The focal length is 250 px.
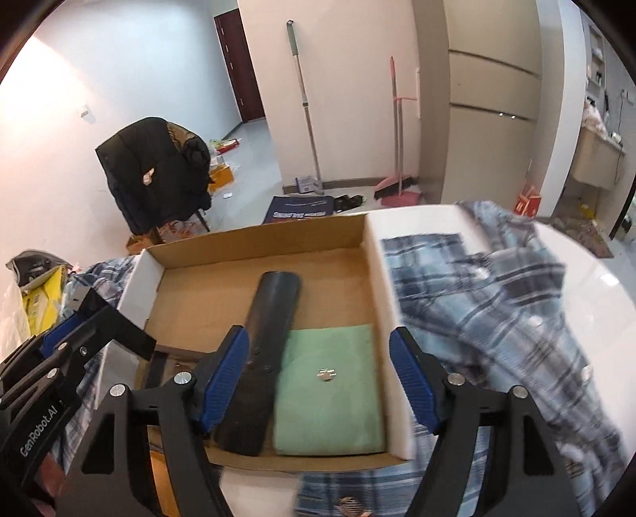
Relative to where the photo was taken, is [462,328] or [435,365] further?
[462,328]

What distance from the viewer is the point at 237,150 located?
2.675m

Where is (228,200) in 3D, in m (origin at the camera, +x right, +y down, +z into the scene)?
(-0.717, -0.532, 1.851)

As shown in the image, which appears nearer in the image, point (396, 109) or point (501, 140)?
point (501, 140)

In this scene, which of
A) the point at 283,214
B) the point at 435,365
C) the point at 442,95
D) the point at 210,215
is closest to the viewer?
the point at 435,365

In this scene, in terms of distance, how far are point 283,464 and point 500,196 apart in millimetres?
1486

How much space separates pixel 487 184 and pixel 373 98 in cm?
79.2

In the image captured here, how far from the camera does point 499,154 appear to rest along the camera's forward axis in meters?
0.853

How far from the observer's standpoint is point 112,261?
29.2 centimetres

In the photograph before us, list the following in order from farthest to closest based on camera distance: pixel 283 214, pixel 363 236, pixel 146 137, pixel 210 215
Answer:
pixel 210 215 > pixel 283 214 > pixel 146 137 > pixel 363 236

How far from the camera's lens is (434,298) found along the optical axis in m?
0.178

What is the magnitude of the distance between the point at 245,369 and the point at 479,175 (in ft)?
4.271

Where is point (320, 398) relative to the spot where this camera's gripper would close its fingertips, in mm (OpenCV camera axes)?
(2, 53, 19)

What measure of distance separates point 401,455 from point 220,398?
0.098m

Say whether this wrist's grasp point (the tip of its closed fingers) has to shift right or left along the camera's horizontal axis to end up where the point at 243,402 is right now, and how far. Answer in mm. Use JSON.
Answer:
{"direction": "left", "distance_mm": 52}

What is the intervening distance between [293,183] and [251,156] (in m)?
1.129

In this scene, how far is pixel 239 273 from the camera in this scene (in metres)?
0.231

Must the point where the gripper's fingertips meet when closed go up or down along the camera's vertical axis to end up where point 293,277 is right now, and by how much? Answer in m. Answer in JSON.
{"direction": "up", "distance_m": 0.026}

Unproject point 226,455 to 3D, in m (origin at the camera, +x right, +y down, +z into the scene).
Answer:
(-0.060, 0.126, 0.118)

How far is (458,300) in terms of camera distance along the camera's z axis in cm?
17.1

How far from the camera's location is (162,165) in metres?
1.021

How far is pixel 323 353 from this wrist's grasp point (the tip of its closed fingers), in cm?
5.0

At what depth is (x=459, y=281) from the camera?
7.14 inches

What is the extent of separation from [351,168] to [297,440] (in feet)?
5.270

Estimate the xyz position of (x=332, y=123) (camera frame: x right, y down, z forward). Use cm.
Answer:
(9.1, -85.3, 129.5)

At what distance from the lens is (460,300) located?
17.1cm
